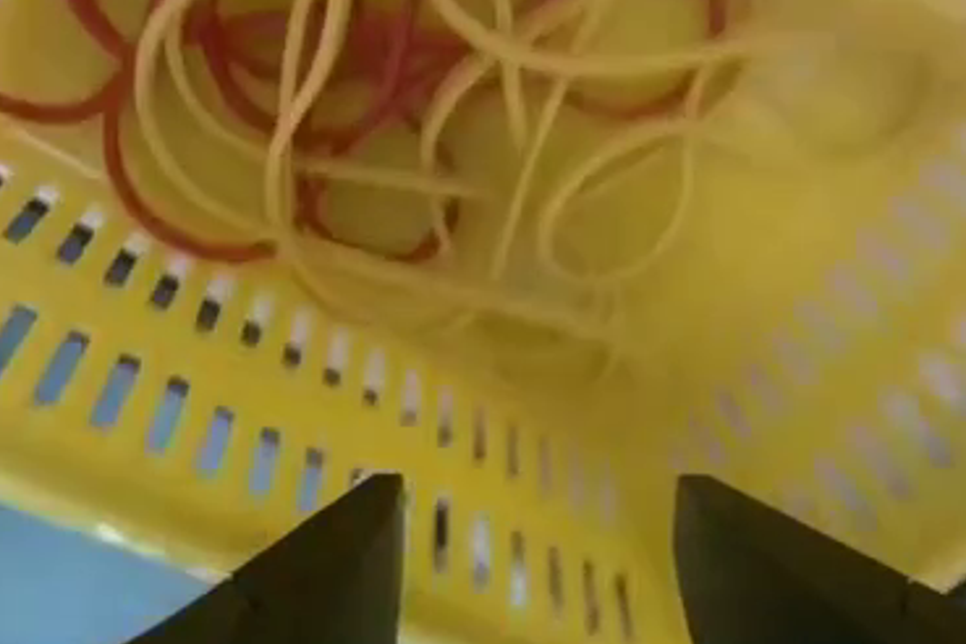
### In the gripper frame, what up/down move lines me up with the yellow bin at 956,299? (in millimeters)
Up 20 millimeters.

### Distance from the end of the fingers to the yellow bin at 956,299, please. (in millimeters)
69 millimeters.

